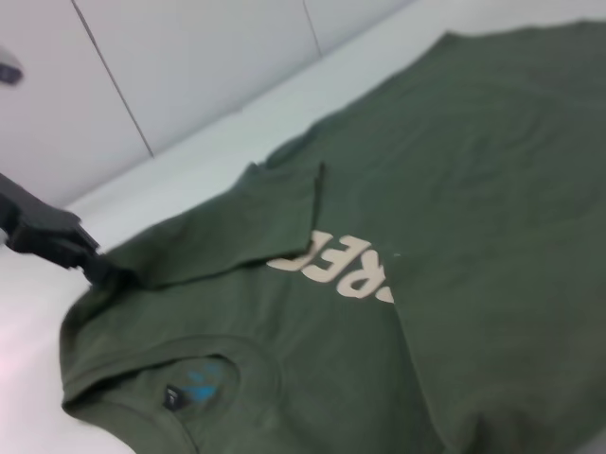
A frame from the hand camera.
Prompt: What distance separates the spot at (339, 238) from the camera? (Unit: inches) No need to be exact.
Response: 19 inches, roughly.

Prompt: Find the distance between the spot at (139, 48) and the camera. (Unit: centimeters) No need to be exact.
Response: Estimated at 88 centimeters.

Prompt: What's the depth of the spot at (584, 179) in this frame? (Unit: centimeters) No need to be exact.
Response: I'd estimate 42 centimeters.

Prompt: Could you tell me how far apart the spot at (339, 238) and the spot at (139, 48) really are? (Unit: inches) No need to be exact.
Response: My estimate is 23 inches.

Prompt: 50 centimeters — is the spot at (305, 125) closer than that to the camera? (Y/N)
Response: N

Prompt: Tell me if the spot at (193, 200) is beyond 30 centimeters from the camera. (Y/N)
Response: Y

